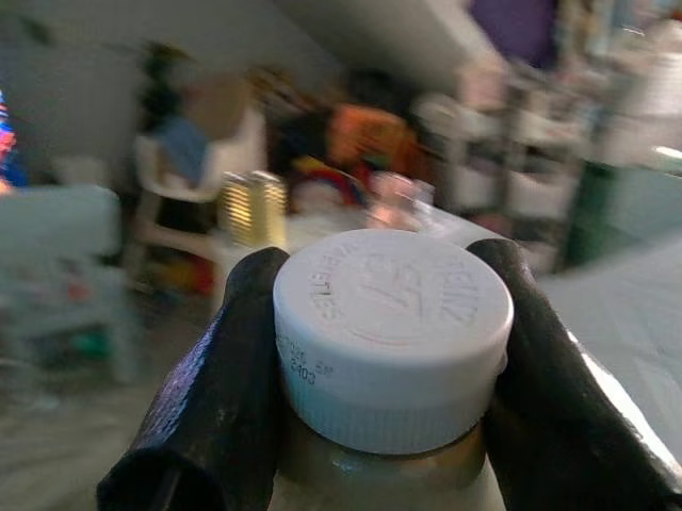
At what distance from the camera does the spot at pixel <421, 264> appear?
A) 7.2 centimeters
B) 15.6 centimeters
A
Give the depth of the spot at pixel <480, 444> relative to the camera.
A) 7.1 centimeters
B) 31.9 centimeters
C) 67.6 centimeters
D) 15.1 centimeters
A
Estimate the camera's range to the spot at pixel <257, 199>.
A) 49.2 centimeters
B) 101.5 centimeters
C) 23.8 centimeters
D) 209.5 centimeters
B
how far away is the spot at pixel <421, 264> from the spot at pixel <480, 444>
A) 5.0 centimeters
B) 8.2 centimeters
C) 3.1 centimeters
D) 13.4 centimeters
C
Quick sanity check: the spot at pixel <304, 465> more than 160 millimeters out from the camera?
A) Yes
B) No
B
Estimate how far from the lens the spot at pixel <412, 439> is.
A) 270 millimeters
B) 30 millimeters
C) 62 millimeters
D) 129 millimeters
C
